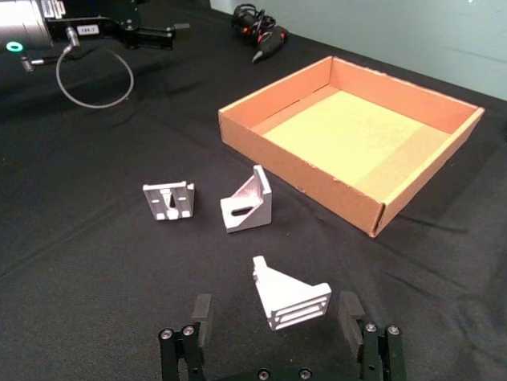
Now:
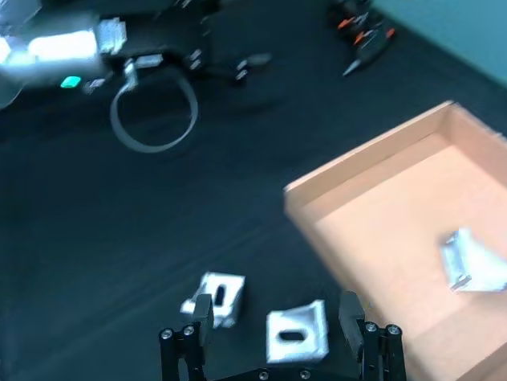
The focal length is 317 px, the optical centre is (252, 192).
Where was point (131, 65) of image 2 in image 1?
[71, 32]
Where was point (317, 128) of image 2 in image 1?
[238, 94]
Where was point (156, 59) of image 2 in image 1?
[93, 30]
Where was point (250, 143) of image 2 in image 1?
[183, 109]
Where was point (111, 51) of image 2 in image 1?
[52, 18]
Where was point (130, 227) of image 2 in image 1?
[79, 175]
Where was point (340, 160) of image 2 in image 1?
[258, 92]
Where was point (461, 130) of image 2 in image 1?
[344, 74]
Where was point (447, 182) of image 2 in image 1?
[343, 108]
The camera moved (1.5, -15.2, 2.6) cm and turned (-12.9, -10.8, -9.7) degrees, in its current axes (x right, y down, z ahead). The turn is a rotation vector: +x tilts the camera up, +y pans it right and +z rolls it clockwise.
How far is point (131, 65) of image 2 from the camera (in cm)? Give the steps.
In image 1: (71, 32)
Lens distortion: small
With the camera's turn undone = (71, 32) rotated by (12.9, 10.8, 9.7) degrees = (158, -79)
Parallax in y = -79 - 65 = -144 px
Pixels from centre = -79 - 192 = -271 px
Depth = (focal length × move down - pixels from centre × move ahead) / parallax = (317 × (-15.2) - (-271) × 2.6) / (-144) = (-4818.4 - (-704.6)) / (-144) = -4113.8 / (-144) = 28.6 cm
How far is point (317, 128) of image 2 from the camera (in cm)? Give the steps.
In image 1: (238, 94)
Lens distortion: small
With the camera's turn undone = (238, 94) rotated by (12.9, 10.8, 9.7) degrees = (325, 11)
Parallax in y = 11 - 128 = -117 px
Pixels from centre = 11 - 192 = -181 px
Depth = (focal length × move down - pixels from centre × move ahead) / parallax = (317 × (-15.2) - (-181) × 2.6) / (-117) = (-4818.4 - (-470.6)) / (-117) = -4347.8 / (-117) = 37.2 cm
